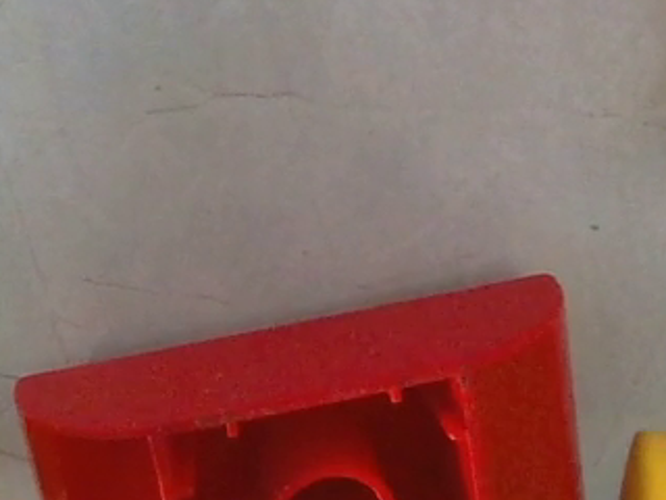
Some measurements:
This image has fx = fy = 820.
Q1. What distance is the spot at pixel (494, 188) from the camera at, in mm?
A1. Approximately 102 millimetres.

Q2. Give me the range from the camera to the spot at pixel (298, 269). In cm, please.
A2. That's 10.0 centimetres.

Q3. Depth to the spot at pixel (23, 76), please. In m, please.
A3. It's 0.089 metres away.

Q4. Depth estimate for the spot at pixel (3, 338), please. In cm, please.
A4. It's roughly 9.7 centimetres from the lens.

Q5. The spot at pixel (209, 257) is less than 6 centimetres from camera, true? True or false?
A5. False

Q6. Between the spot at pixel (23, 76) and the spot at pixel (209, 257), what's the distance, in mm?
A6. About 30 millimetres, straight-line.

